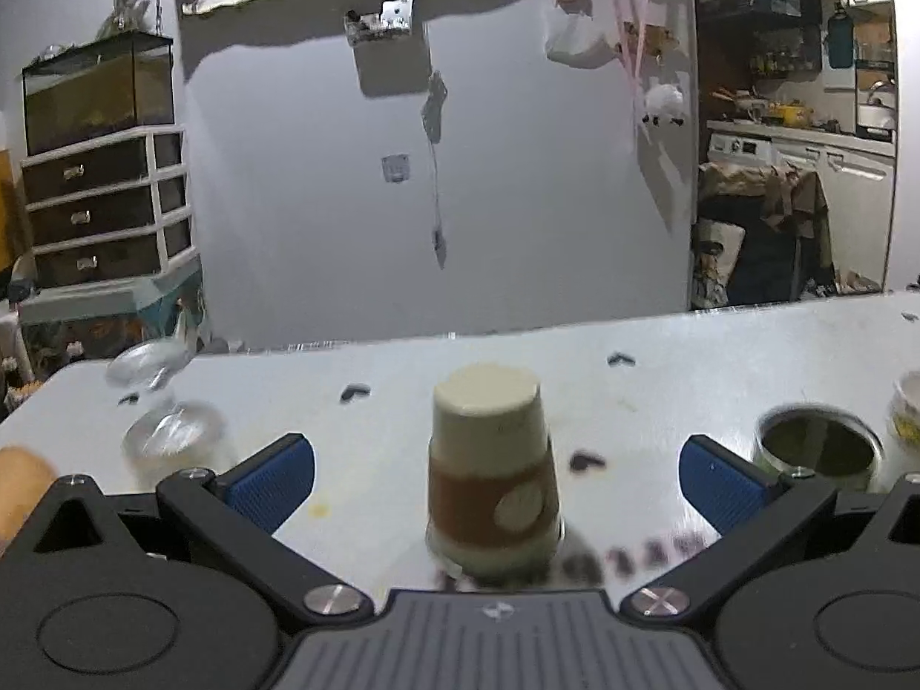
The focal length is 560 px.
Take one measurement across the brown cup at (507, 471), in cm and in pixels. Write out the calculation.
Physical span ≈ 6.6 cm
Opposite edges: (429, 471), (554, 471)
Apparent span = 554 - 429 = 125 px
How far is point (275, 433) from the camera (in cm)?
42.7
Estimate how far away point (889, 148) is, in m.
1.597
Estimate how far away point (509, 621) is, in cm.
5.7
